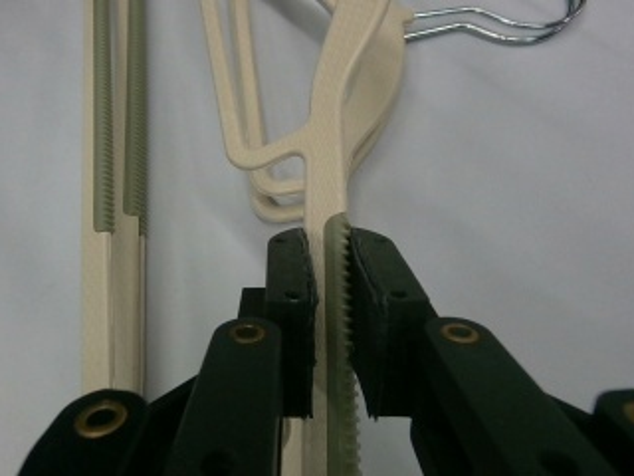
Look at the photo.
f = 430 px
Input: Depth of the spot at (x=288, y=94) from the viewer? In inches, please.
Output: 7.5
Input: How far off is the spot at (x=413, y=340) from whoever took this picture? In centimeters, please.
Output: 7.3
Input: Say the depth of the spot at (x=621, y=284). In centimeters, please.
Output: 15.3
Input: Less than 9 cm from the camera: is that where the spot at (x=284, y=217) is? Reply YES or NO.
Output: NO
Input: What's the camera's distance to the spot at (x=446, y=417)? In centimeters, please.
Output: 6.2
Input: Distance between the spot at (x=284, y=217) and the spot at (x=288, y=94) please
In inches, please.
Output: 2.4
